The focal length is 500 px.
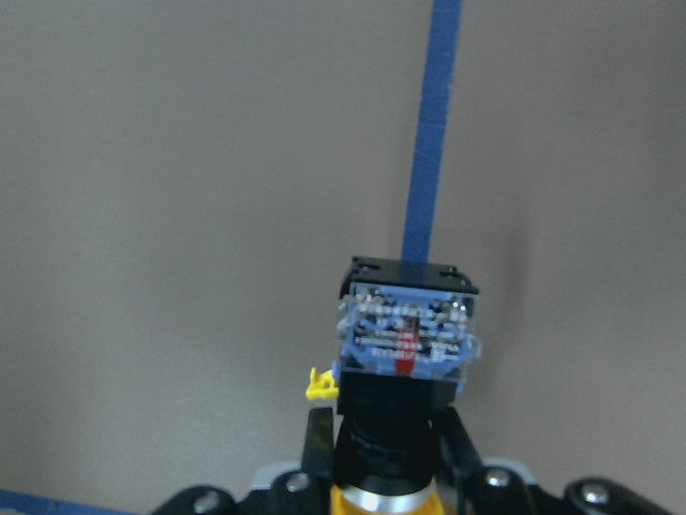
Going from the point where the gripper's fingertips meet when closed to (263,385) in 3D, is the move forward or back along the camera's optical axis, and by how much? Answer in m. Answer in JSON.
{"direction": "forward", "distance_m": 0.033}

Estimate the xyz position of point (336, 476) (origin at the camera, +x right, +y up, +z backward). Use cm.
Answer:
(-0.2, -6.1, -13.9)

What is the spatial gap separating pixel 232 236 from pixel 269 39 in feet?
0.236

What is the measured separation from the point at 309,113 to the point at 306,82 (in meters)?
0.011

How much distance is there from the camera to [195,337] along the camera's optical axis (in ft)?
0.636

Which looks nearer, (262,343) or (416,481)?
(416,481)

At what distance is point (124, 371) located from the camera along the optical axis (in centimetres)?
19.9

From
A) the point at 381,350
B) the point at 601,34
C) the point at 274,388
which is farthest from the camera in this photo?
the point at 274,388

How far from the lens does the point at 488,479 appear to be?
0.367 feet

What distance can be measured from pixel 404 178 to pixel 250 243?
0.062 meters

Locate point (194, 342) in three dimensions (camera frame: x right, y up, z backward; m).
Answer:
(-0.058, -0.033, -0.194)

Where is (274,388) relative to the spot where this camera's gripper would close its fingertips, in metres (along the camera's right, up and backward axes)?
(-0.039, 0.008, -0.033)

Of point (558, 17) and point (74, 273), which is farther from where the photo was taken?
point (74, 273)

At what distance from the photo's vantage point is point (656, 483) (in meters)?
0.181

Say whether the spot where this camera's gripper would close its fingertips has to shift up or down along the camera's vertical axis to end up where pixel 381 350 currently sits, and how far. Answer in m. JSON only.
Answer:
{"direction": "up", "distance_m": 0.034}

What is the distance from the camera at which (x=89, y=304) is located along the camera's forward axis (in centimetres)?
19.7

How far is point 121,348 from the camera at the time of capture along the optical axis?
19.8 centimetres

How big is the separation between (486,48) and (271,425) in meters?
0.159

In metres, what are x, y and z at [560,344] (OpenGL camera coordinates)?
(0.077, -0.031, -0.178)

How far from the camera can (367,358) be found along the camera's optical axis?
0.130 meters

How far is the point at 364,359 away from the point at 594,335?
0.314 feet

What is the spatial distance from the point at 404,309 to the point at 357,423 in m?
0.035

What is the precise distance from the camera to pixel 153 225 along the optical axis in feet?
0.623

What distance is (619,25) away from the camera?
0.162 m

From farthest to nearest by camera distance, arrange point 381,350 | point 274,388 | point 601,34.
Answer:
1. point 274,388
2. point 601,34
3. point 381,350

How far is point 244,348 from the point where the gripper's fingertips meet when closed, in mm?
64
